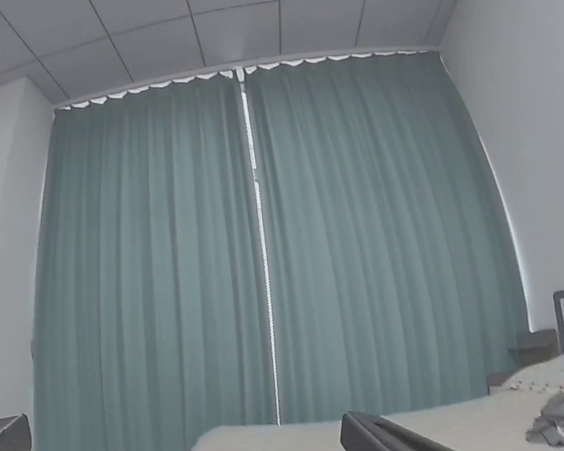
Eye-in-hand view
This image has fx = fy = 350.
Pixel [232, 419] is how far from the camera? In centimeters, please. Looks like 177.7 centimeters.
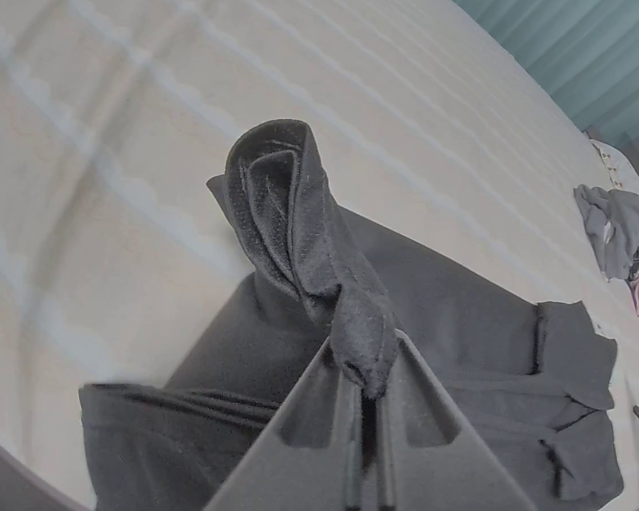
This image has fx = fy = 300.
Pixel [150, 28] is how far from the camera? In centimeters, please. Looks like 18.1 centimeters.
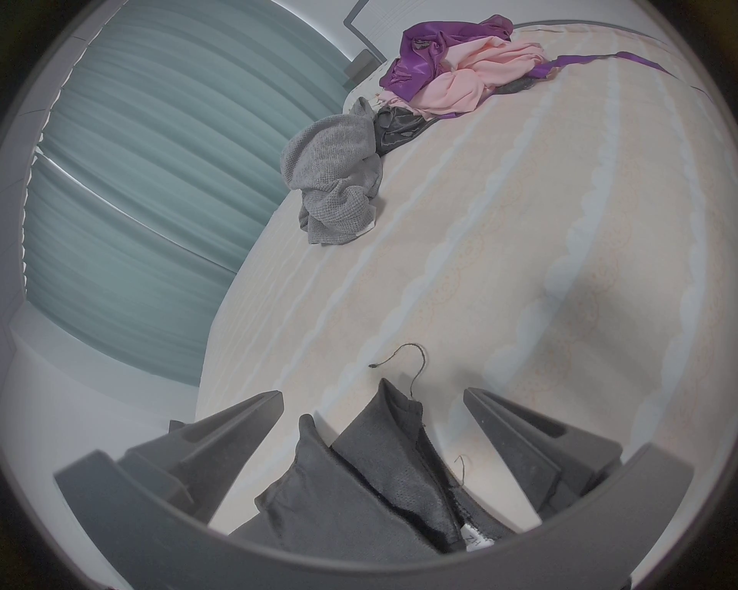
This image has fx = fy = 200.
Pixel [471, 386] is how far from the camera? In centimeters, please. Looks like 9.2 centimeters.
